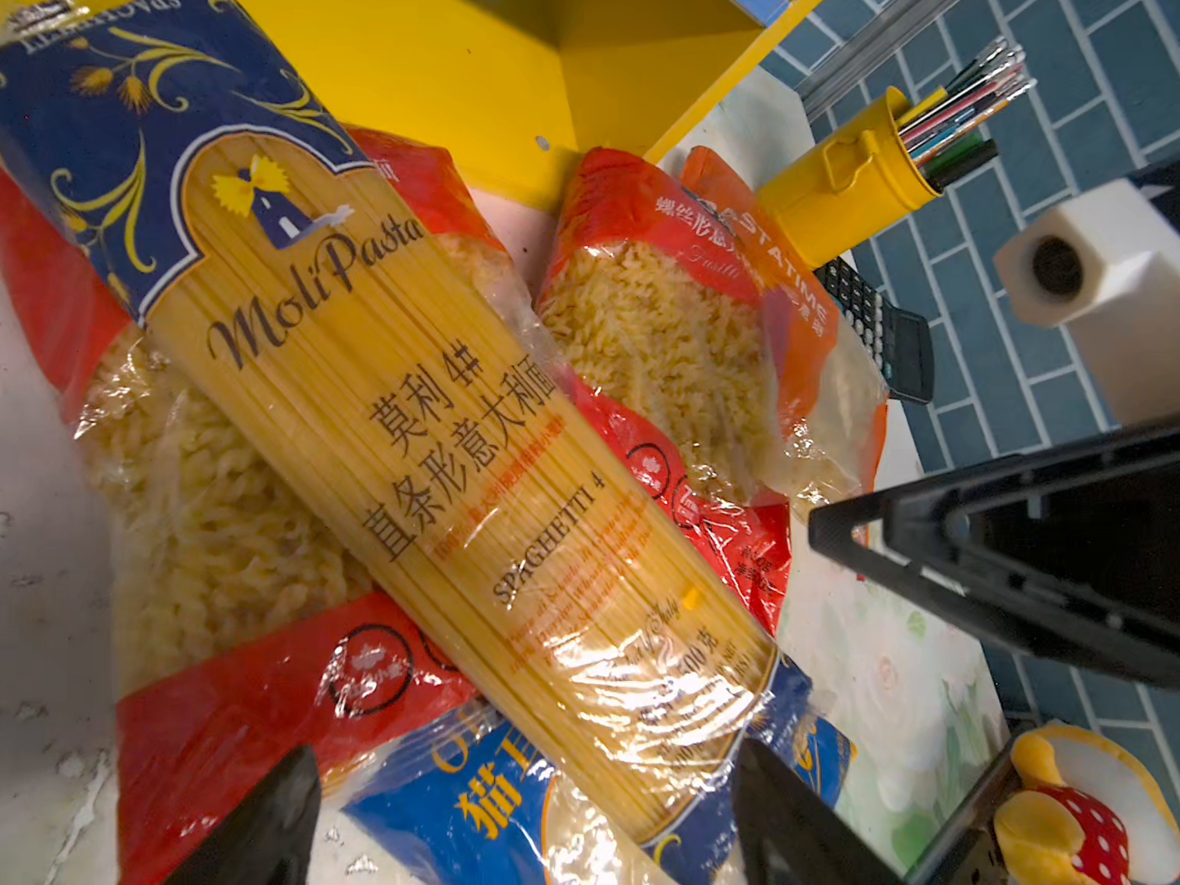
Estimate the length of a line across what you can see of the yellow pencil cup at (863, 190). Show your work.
True size ≈ 8.5 cm
Edge pixels: (825, 139), (890, 225)
Size in pixels = √((890 - 825)² + (225 - 139)²) = 108 px
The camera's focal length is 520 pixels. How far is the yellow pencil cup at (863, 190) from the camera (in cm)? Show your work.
Distance = focal length × true size / size in pixels = 520 × 8.5 / 108 = 40.9 cm
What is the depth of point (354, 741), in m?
0.129
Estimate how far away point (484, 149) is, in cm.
29.1
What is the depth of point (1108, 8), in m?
0.494
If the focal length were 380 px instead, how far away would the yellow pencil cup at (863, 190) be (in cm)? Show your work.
Distance = focal length × true size / size in pixels = 380 × 8.5 / 108 = 29.9 cm
